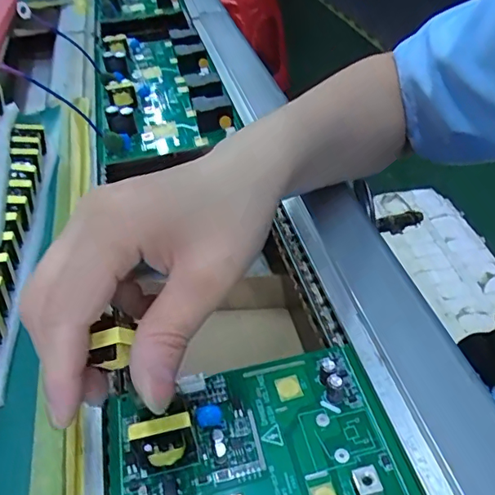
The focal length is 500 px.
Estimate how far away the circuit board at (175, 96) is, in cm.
49.3
